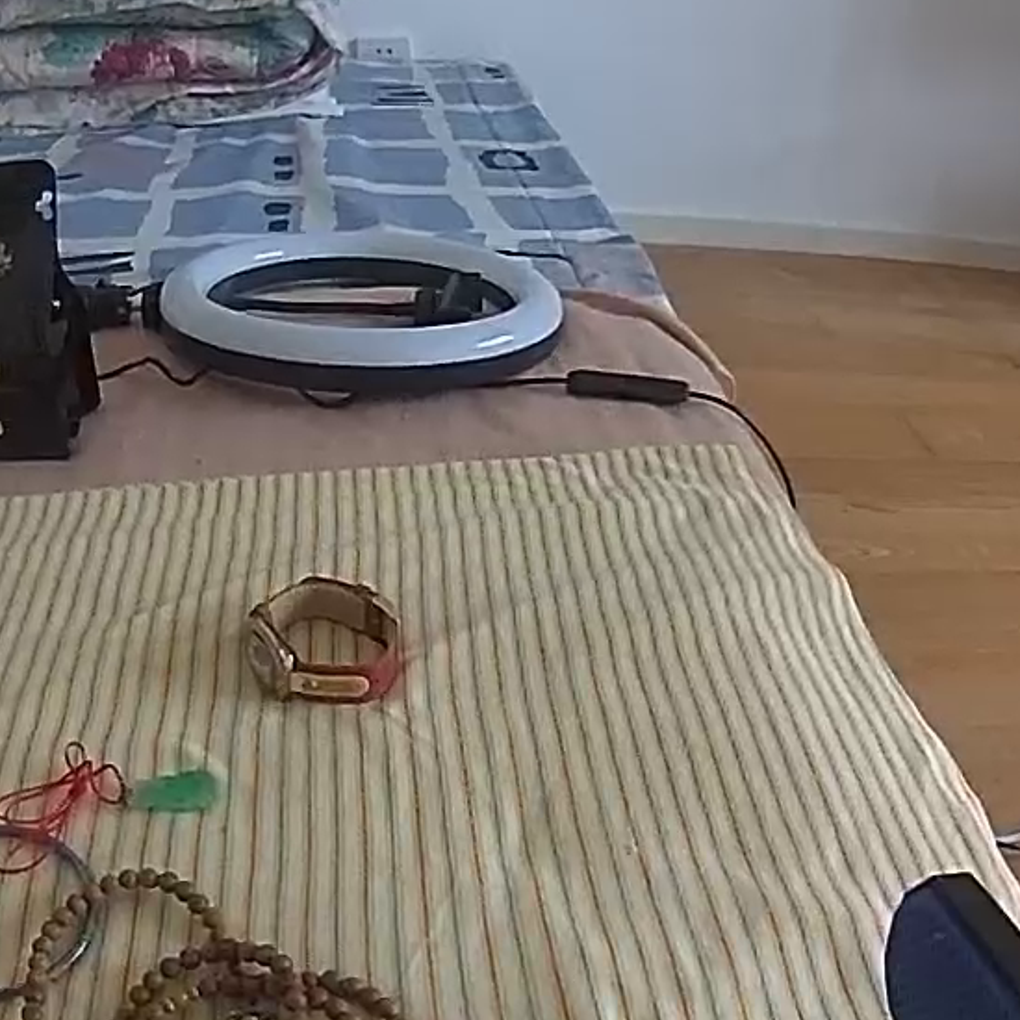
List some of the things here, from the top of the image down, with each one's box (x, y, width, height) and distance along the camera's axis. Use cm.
white ring light: [158, 230, 406, 163], 61.9 cm
wristwatch: [245, 575, 157, 128], 42.0 cm

